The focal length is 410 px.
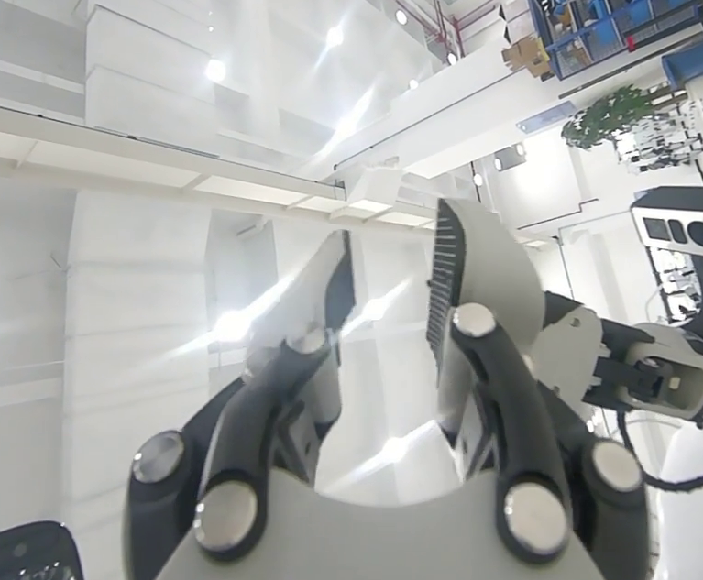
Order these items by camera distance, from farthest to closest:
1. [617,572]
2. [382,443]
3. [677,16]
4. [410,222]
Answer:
[410,222] > [382,443] > [677,16] > [617,572]

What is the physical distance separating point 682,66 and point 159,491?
6039mm

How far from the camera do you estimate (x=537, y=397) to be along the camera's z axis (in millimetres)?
77

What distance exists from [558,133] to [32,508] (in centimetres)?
786.1

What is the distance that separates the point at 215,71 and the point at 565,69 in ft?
13.848

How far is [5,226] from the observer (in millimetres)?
3971

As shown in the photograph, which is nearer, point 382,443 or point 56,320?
point 56,320

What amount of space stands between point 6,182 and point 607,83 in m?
6.585

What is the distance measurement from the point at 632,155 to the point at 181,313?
6522 mm

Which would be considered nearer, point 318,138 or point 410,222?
point 318,138

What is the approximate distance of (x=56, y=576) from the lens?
526 millimetres

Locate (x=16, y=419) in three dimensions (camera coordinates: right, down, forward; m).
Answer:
(-2.848, 1.044, 4.027)

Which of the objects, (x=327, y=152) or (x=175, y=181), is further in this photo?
(x=327, y=152)

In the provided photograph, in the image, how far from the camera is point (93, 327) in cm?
424.2

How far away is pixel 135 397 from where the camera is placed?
4.449m

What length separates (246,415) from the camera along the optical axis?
8.1cm

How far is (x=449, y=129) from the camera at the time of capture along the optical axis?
5.704m

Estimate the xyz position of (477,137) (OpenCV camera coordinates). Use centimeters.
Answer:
(184.8, -222.2, 549.8)

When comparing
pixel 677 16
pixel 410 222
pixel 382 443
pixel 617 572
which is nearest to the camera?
pixel 617 572

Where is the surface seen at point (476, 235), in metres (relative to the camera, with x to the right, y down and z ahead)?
(0.033, -0.015, 0.102)

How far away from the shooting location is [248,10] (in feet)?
15.392

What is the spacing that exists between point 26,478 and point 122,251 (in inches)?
80.56

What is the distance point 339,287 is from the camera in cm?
10.8
